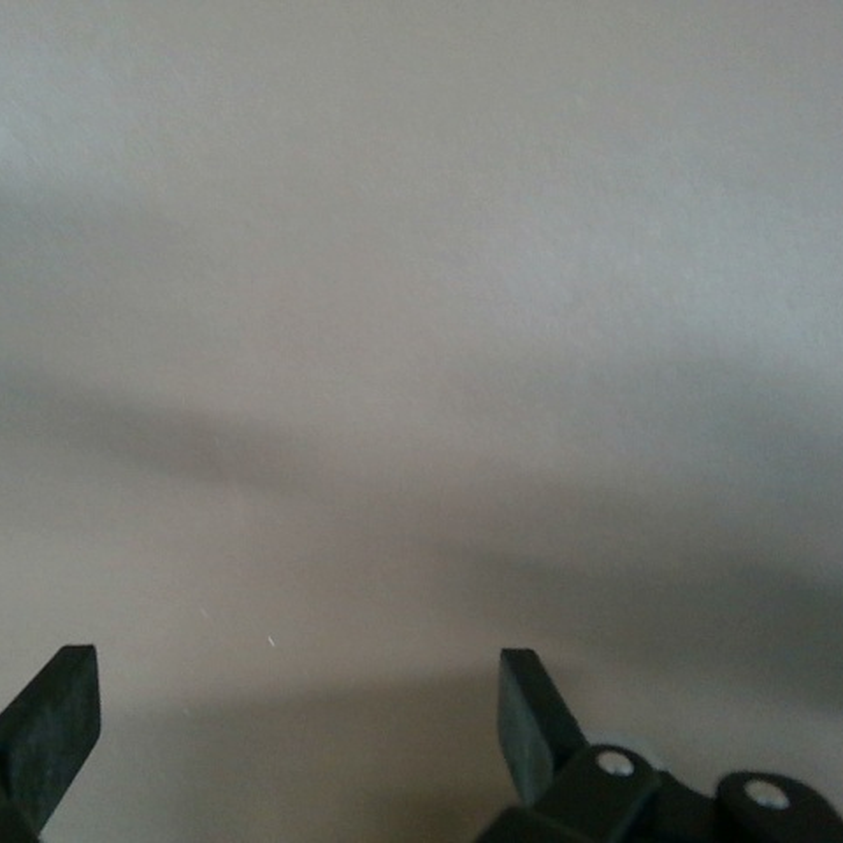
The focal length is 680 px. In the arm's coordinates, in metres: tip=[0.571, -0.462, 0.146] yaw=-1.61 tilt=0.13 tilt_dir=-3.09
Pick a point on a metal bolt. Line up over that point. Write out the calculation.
Metal bolt: at (763, 791)
Where the gripper would land: (314, 492)
Offset right in the image ≈ 0.070 m
Offset up in the image ≈ 0.024 m, ignoring height (the point only appears below the landing spot because of the viewpoint)
Image right, in the arm's axes = (cos(yaw), sin(yaw)) = (cos(-1.61), sin(-1.61)) = (-0.039, -0.999)
Image up, in the arm's axes = (-sin(yaw), cos(yaw)) = (0.999, -0.039)
Move = offset right * image right + offset up * image up = 0.070 * (-0.039, -0.999) + 0.024 * (0.999, -0.039) = (0.021, -0.071) m
Goal = tip + move = (0.571, -0.462) + (0.021, -0.071) = (0.592, -0.533) m
Distance to move = sqrt(0.021^2 + (-0.071)^2) = 0.074 m
Lined up already (within 0.02 m)? 0.074 >= 0.02, so no
